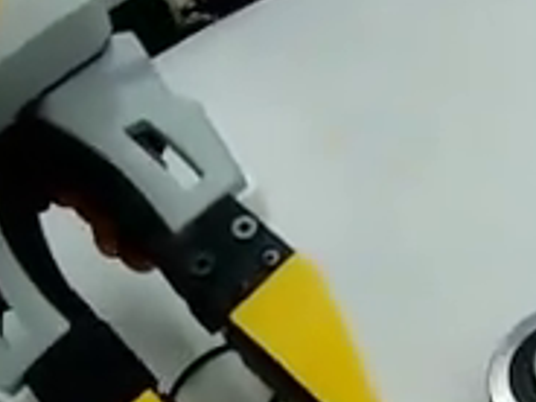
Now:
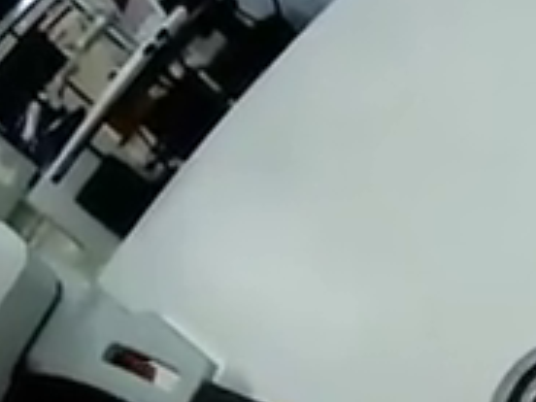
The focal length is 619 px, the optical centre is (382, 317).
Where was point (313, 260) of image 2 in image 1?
[345, 141]
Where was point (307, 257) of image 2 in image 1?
[340, 136]
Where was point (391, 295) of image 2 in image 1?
[419, 202]
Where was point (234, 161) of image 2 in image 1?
[291, 25]
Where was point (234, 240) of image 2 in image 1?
[267, 95]
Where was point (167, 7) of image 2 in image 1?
out of view
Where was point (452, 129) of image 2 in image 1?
[531, 77]
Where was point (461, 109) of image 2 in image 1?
out of view
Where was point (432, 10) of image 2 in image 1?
out of view
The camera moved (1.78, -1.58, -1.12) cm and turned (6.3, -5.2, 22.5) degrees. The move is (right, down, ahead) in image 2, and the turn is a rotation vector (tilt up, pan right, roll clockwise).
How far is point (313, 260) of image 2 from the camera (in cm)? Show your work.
Match in image 1: (345, 141)
Lens distortion: too large to triangulate
Depth by eye ≈ 29.7 cm
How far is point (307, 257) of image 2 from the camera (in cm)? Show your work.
Match in image 1: (340, 136)
Lens distortion: too large to triangulate
Depth by eye ≈ 30.4 cm
